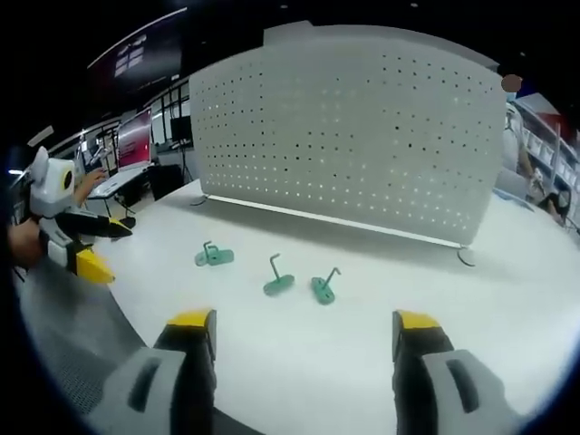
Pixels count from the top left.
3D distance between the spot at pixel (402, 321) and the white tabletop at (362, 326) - 14 centimetres
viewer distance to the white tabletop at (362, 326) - 20 centimetres
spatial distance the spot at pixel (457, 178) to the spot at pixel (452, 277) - 17 centimetres
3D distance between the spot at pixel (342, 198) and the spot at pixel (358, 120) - 15 centimetres
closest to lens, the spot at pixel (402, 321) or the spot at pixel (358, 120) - the spot at pixel (402, 321)
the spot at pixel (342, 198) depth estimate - 37 centimetres
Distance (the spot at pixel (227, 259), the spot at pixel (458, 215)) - 43 centimetres
